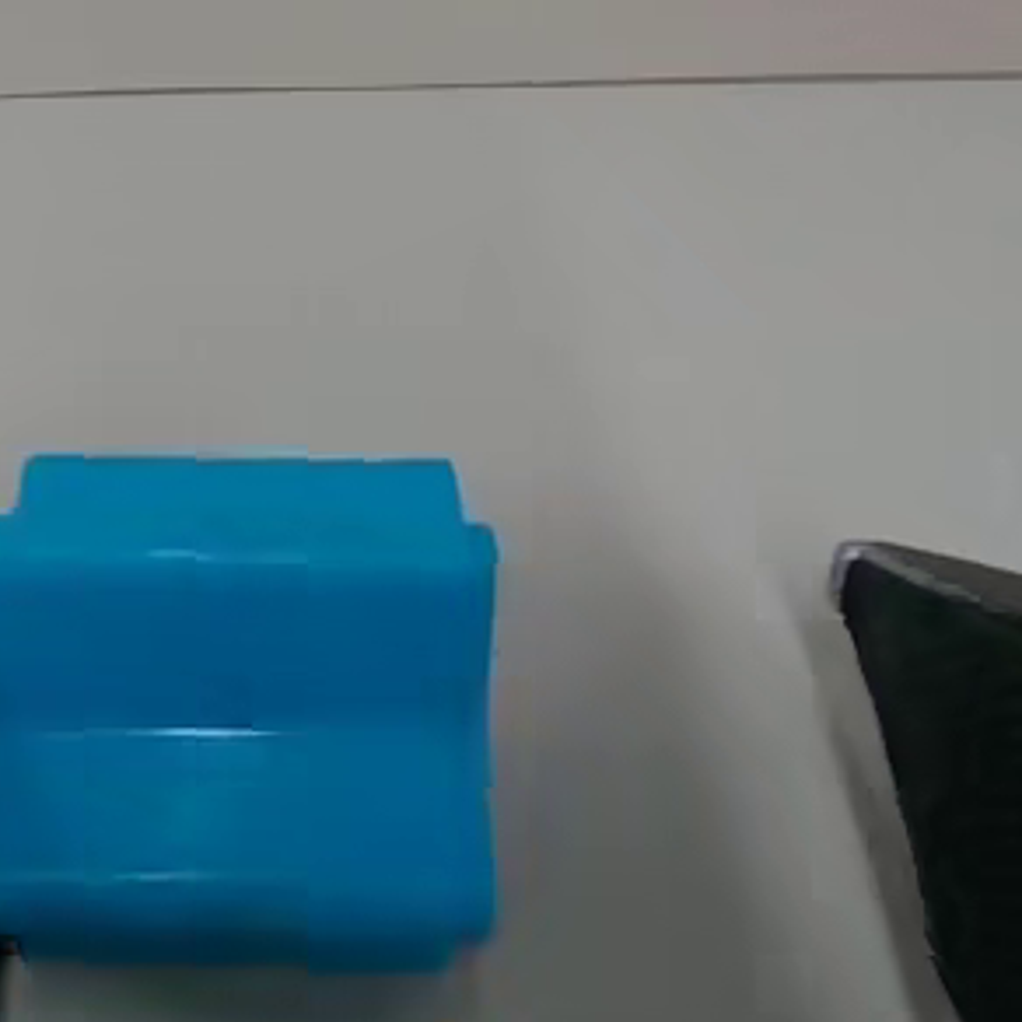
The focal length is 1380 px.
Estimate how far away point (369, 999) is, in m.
0.09
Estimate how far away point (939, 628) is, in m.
0.08
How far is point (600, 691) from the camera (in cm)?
10.3
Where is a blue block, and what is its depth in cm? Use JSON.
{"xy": [229, 705], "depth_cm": 8.4}
